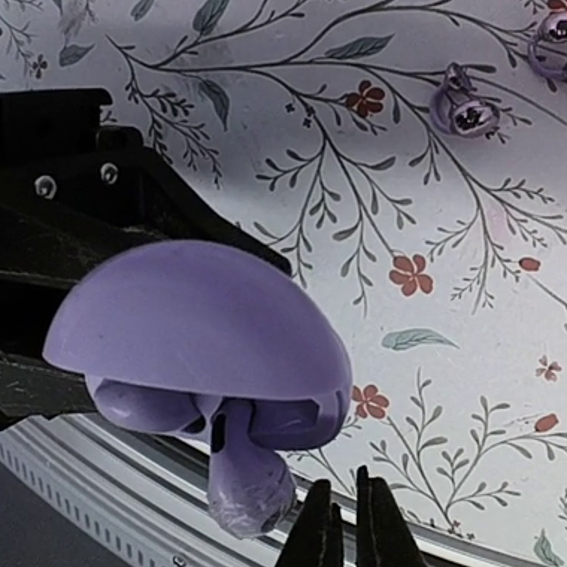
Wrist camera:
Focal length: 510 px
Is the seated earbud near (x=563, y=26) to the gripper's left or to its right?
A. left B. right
B. right
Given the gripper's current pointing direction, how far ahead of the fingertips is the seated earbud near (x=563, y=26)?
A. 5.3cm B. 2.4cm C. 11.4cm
C. 11.4cm
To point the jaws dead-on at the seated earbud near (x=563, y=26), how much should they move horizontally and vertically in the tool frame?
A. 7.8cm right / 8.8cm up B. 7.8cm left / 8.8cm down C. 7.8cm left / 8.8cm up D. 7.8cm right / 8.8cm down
A. 7.8cm right / 8.8cm up
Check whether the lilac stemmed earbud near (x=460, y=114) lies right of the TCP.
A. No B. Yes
B. Yes
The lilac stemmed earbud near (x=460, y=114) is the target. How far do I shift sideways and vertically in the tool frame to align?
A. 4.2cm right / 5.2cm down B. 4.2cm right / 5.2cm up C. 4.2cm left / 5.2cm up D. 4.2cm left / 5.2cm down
B. 4.2cm right / 5.2cm up
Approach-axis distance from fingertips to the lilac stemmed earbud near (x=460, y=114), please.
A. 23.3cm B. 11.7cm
B. 11.7cm
